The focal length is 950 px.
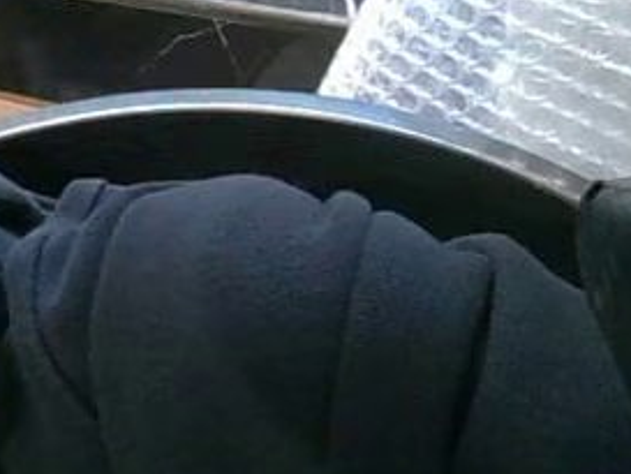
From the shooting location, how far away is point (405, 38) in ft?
0.94

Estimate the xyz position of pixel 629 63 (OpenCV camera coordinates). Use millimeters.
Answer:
(71, -40, 223)

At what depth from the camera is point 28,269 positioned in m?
0.16

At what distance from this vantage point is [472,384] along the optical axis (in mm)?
149

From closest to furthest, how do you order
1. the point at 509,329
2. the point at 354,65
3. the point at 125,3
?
the point at 509,329 < the point at 354,65 < the point at 125,3

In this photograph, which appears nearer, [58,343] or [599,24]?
[58,343]

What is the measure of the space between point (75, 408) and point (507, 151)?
0.12 m

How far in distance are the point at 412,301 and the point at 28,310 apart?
2.60 inches

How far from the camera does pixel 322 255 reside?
156mm

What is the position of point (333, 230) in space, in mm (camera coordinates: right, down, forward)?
(3, -1, 160)

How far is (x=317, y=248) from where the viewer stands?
0.517ft

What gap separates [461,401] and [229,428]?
0.04 meters

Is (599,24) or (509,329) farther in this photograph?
(599,24)

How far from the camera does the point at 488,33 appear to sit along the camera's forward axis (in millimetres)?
248

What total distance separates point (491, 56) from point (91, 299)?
0.445 feet

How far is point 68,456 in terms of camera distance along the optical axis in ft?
0.55

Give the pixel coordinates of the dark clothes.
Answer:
[243, 380]

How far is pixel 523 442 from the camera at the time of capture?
0.14m
